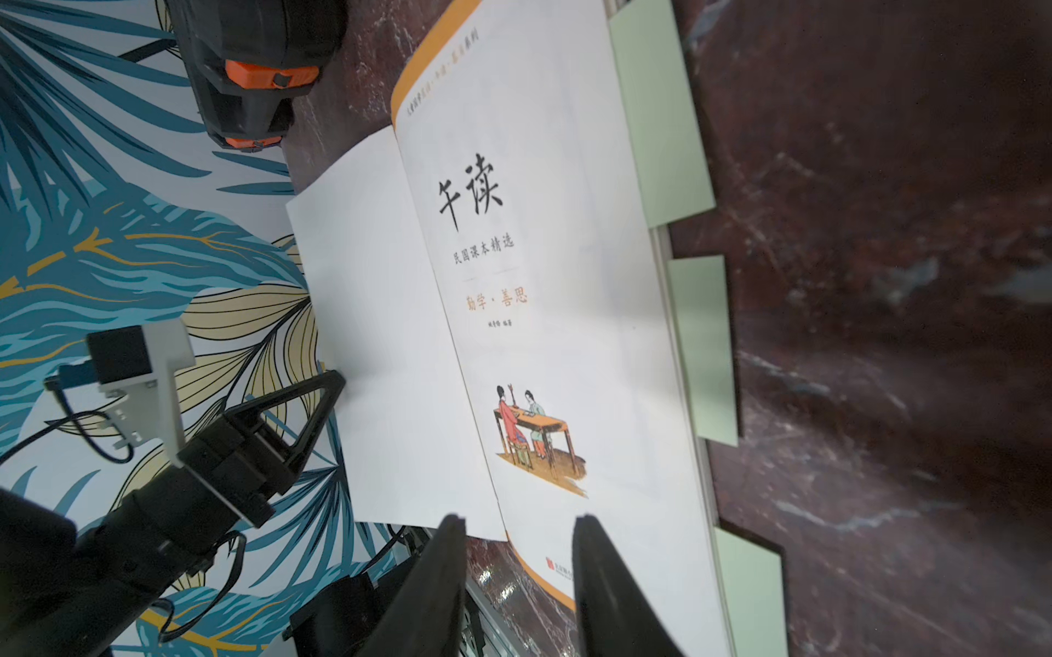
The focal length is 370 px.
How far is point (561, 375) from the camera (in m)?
0.156
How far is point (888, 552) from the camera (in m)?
0.085
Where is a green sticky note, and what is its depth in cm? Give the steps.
Location: (652, 71)
Edges: (627, 117), (692, 102)
Apparent size = √((692 - 627)² + (117 - 102)²) = 67 px
True size ≈ 1.7 cm
Distance = focal length × true size / apparent size = 370 × 1.7 / 67 = 9.4 cm
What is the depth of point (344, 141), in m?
0.300
